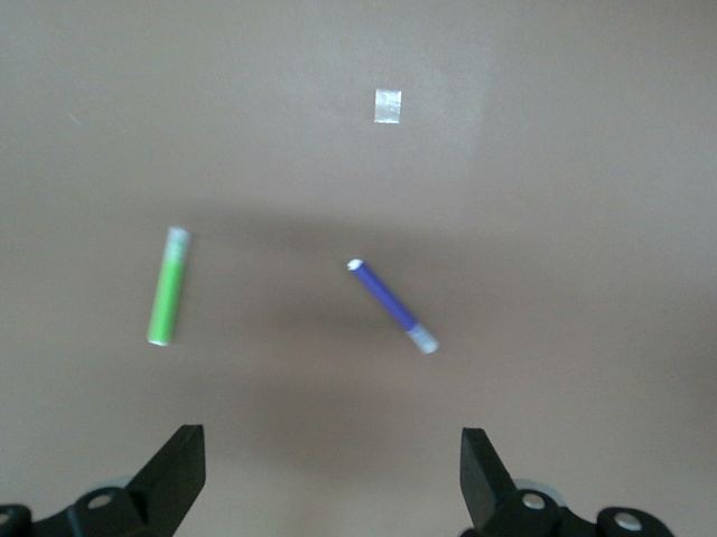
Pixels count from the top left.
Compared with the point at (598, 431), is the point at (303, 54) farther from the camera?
No
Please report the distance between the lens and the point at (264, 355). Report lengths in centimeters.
48.1
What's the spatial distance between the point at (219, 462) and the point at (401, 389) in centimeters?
23.6
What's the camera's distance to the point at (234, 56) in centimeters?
40.3
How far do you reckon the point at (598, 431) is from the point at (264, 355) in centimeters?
39.7
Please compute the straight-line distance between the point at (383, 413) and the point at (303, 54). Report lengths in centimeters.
38.7
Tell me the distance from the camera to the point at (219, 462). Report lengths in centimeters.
51.5
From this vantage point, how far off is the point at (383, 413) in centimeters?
49.9
